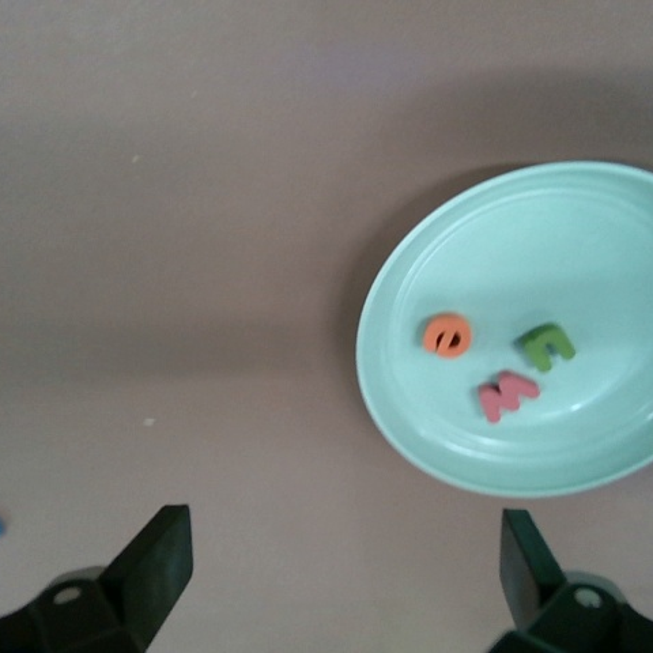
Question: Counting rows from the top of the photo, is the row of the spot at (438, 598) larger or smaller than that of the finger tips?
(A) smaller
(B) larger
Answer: B

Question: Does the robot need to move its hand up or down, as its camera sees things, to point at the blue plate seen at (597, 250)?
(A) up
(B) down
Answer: A

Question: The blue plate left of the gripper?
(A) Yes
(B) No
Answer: B

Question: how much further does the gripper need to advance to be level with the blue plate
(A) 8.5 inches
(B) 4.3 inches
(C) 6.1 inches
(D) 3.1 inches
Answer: B

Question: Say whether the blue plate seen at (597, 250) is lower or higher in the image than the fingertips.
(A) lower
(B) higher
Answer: B

